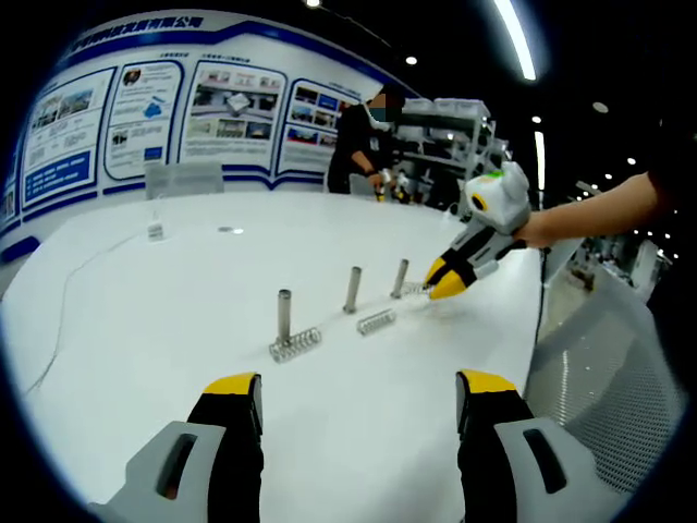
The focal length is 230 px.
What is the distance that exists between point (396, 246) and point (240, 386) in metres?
0.524

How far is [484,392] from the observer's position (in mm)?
78

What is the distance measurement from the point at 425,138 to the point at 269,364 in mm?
3851

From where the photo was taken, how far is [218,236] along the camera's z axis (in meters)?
0.423

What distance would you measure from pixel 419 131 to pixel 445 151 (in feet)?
3.921

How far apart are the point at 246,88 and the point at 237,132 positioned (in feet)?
1.468

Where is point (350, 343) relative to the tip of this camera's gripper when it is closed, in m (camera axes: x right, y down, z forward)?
(-0.009, 0.021, 0.116)

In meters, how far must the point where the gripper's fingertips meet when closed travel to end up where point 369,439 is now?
0.070

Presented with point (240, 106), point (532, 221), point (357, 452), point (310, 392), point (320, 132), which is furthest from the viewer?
point (320, 132)

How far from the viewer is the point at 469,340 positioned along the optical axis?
0.264m

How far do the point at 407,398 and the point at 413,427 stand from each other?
0.102ft

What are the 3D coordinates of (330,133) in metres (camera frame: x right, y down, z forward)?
(-0.283, -1.533, 2.320)

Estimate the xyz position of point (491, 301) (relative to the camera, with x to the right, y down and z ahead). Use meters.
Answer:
(0.259, 0.065, 0.381)

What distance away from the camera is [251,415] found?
7.1cm

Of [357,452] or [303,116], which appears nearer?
[357,452]

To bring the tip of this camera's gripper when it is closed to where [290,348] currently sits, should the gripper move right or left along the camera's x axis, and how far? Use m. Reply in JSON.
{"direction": "left", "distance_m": 0.065}

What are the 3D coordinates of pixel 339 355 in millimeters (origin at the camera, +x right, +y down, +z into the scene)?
(-16, 86, 212)

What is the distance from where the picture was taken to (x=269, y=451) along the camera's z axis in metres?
0.110

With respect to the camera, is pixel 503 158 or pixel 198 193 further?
pixel 503 158

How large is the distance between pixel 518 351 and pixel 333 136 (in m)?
2.719

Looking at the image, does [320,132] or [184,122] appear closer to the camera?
[184,122]

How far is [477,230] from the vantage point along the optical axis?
28.6cm

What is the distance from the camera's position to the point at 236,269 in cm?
32.2

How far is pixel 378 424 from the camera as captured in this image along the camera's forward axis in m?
0.148

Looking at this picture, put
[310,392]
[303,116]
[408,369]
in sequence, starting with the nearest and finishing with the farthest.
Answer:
[310,392], [408,369], [303,116]

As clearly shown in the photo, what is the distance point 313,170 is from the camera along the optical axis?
2416 millimetres

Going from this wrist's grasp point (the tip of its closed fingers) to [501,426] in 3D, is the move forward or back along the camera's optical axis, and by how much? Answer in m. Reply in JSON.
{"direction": "back", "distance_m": 0.062}
